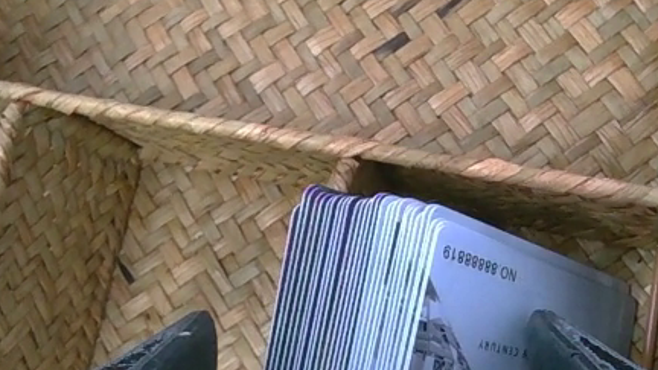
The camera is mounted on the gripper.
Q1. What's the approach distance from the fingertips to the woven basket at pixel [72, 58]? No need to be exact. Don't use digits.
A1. Eleven centimetres.

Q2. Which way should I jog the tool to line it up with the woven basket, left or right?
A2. Left.

